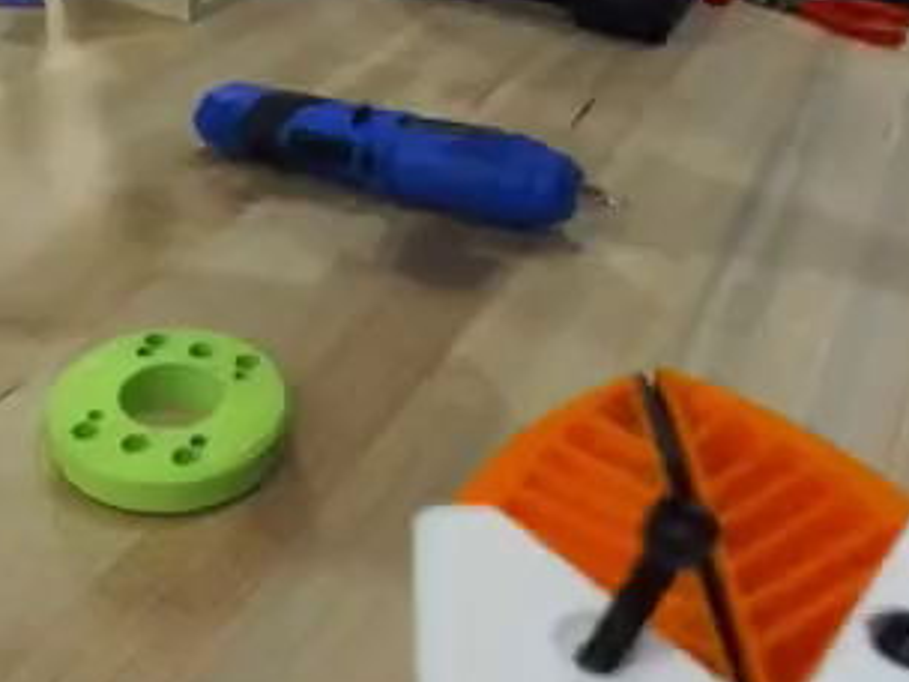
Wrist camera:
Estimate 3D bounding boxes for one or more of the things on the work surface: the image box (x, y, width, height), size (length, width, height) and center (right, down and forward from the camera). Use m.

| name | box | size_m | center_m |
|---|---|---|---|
| green plastic disc | [45, 329, 242, 185] | [0.083, 0.082, 0.021] | [-0.107, 0.032, 0.402] |

